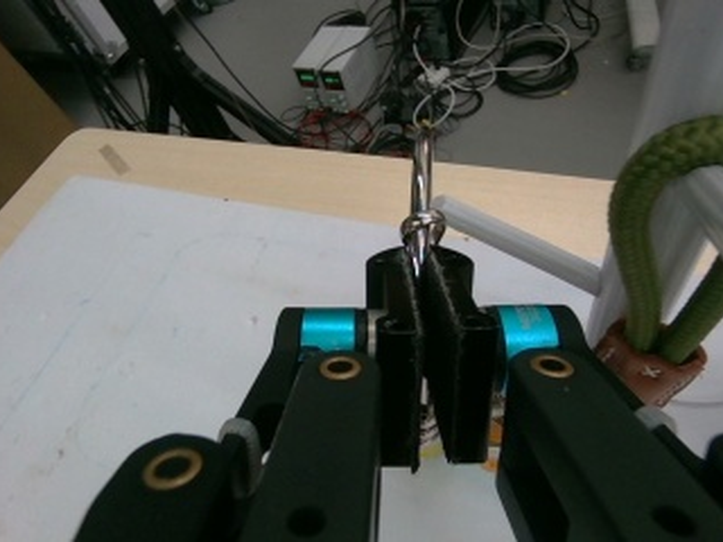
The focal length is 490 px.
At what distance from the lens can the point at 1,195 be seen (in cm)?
155.7

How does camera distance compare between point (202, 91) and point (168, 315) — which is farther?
point (202, 91)

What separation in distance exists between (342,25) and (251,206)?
4.542ft

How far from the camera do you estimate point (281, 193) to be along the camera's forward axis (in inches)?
15.70

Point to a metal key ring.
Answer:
(421, 220)

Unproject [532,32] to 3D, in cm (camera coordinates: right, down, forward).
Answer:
(53.3, -74.6, 152.5)

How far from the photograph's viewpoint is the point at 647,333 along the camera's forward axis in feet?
0.380

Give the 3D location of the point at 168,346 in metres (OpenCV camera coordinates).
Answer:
(-0.131, 0.051, 0.333)

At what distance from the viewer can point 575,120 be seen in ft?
4.111

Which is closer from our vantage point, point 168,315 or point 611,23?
point 168,315

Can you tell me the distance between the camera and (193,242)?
38.4 centimetres

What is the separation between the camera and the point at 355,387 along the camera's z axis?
0.218ft

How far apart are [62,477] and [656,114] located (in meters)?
0.353

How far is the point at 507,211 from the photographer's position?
1.108ft

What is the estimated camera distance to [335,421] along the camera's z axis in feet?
0.196

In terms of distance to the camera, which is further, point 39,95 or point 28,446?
point 39,95

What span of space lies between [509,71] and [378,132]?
420 millimetres
